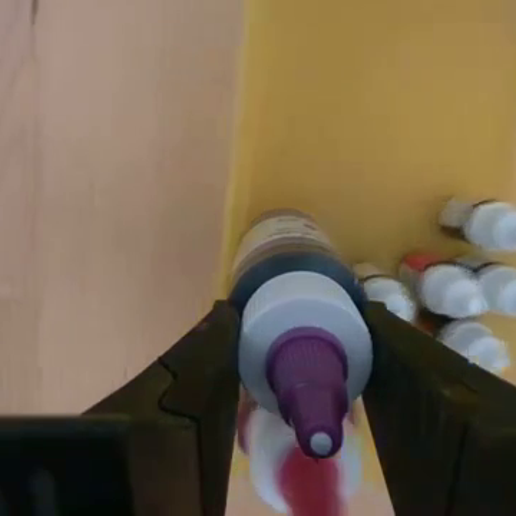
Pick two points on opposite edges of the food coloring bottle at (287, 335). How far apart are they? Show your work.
Actual size ≈ 2.5 cm
Edge pixels: (239, 341), (366, 326)
Size in pixels = √((366 - 239)² + (341 - 326)²) = 128 px
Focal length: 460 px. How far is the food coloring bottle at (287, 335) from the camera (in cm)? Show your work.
Depth = focal length × actual size / size in pixels = 460 × 2.5 / 128 = 9.0 cm
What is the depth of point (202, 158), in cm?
18.8
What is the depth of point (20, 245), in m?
0.19
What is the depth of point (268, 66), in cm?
18.4
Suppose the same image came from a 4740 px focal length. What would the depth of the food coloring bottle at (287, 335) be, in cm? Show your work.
Depth = focal length × actual size / size in pixels = 4740 × 2.5 / 128 = 92.6 cm
